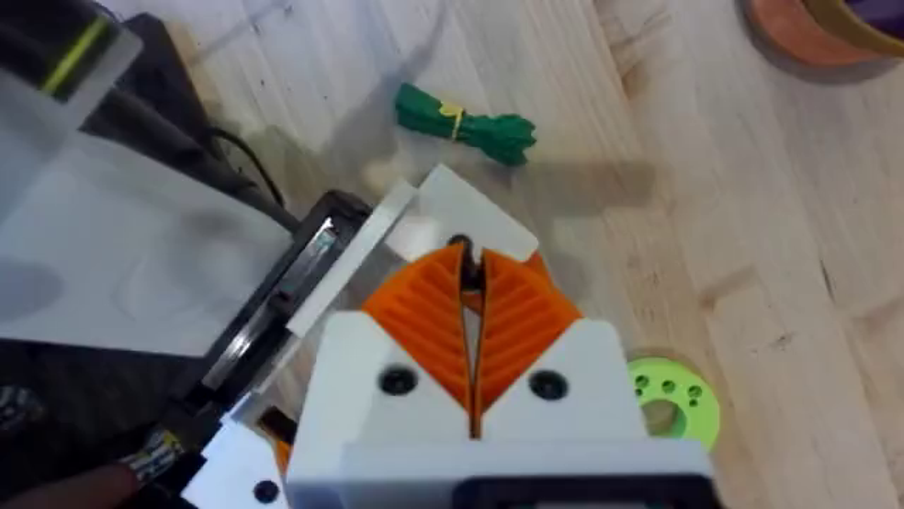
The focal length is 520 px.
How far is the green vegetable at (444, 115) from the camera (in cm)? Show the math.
Real span ≈ 10.1 cm
Edge pixels: (394, 97), (530, 147)
Span in pixels = √((530 - 394)² + (147 - 97)²) = 145 px
Distance = focal length · real span / span in pixels = 520 · 10.1 / 145 = 36.2 cm
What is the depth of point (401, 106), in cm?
35.6
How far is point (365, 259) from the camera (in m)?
0.20
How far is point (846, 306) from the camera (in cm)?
37.5
